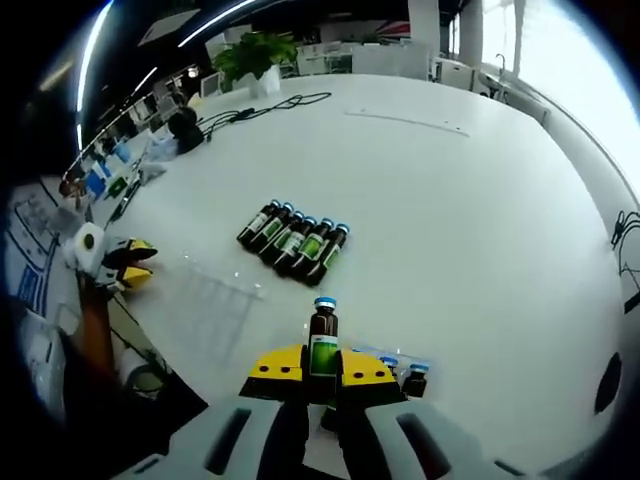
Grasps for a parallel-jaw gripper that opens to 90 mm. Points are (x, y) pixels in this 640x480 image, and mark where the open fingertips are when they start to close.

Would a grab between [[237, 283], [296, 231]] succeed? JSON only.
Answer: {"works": false, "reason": "finger_hits_object"}

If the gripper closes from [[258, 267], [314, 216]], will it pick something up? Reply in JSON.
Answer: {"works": true}

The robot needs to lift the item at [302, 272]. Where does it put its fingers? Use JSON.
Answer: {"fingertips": [[263, 274], [312, 214]]}

